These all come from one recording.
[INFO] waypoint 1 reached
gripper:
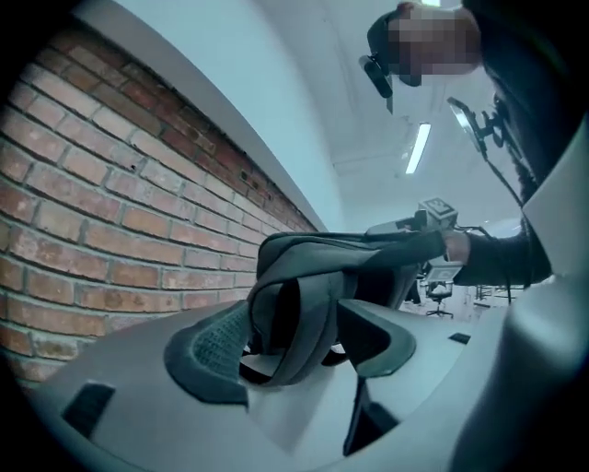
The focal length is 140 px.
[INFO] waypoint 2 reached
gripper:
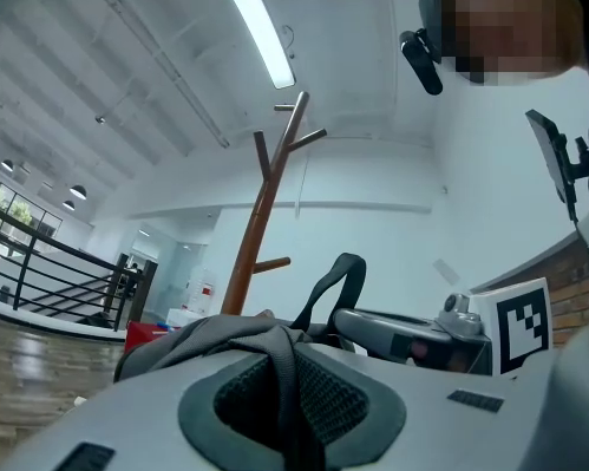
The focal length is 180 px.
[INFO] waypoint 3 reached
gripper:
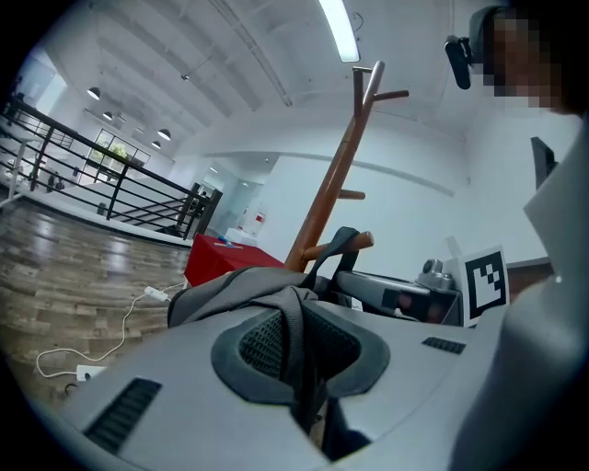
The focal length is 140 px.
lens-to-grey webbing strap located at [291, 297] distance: 0.3 feet.
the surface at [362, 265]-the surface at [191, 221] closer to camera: The surface at [362, 265].
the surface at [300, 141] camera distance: 6.1 feet.
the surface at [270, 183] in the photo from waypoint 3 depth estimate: 6.4 feet.
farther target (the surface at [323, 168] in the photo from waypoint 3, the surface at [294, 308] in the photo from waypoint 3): The surface at [323, 168] in the photo from waypoint 3.
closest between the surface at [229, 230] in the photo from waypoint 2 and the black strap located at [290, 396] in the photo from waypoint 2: The black strap located at [290, 396] in the photo from waypoint 2.
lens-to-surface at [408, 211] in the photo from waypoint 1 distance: 10.0 feet.
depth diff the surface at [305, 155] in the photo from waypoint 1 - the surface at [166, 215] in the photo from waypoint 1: 1.9 feet.
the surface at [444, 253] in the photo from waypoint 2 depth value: 4.1 feet.
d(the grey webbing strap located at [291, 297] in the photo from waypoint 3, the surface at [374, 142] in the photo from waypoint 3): 6.6 feet.
